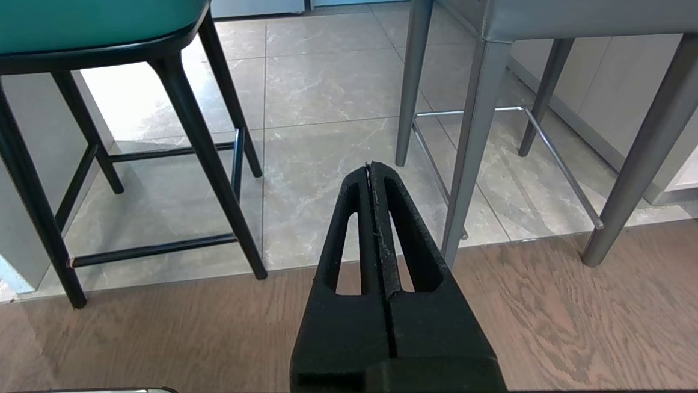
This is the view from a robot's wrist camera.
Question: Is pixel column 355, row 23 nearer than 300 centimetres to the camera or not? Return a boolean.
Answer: True

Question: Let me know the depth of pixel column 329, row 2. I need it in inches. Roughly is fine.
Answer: 90 inches.

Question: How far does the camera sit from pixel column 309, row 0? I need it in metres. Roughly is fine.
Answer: 2.24 metres.

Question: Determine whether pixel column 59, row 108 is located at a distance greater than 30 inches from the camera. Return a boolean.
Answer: True

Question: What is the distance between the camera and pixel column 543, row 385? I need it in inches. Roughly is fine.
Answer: 29 inches.

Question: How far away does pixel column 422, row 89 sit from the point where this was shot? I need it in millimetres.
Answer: 1590 millimetres.

